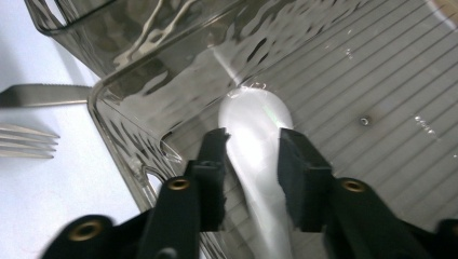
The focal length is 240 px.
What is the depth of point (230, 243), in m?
0.144
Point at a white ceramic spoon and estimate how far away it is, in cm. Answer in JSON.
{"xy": [253, 110], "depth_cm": 16.8}
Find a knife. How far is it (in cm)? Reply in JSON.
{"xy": [30, 94], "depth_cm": 19.1}
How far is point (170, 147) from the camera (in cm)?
16.7
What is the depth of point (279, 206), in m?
0.142
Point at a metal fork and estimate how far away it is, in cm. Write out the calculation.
Location: (26, 142)
Edge pixels: (28, 156), (29, 128)
Size in the image = √((29 - 28)² + (156 - 128)²) = 28 px
Physical size ≈ 2.2 cm
Distance = focal length · physical size / size in the image = 240 · 2.2 / 28 = 18.9 cm
